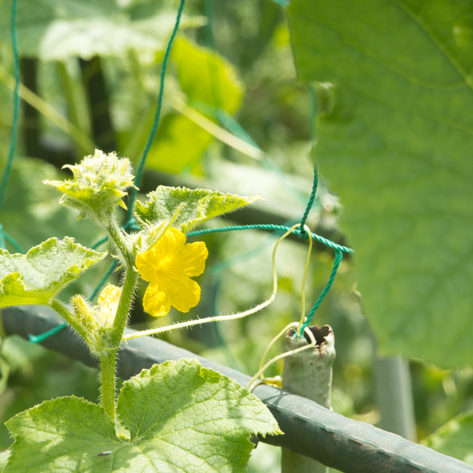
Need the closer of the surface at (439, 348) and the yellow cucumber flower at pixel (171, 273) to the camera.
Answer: It looks like the surface at (439, 348) is nearer.
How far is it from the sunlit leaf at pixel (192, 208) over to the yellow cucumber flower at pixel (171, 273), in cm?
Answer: The distance is about 3 cm.
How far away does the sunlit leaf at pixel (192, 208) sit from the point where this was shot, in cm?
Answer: I'd say 38 cm.
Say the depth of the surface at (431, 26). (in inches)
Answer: 13 in, roughly.
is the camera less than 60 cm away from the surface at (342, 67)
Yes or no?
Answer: Yes
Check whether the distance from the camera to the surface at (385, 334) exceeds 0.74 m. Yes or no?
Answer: No
